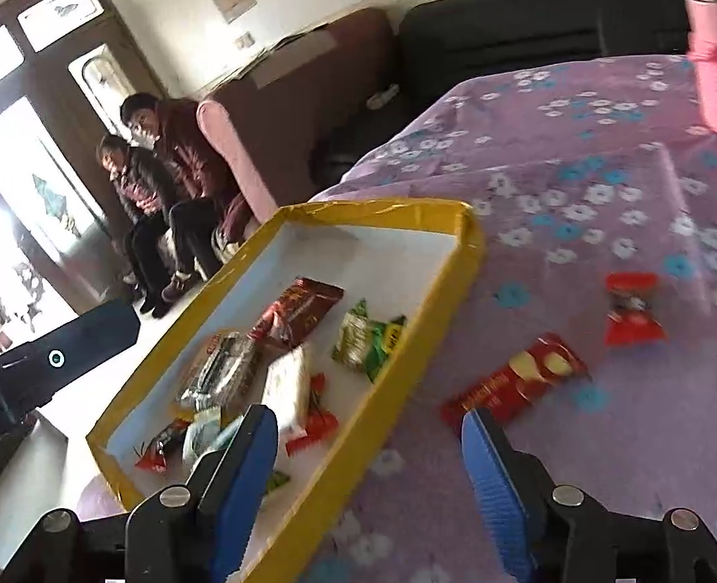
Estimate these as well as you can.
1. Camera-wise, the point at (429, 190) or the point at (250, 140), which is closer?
point at (429, 190)
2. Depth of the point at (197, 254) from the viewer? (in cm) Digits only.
191.6
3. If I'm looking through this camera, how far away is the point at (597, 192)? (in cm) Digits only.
31.6
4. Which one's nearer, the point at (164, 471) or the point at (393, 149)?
point at (164, 471)
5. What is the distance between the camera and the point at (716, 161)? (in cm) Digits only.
27.0
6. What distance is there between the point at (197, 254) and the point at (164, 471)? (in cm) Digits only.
177.5
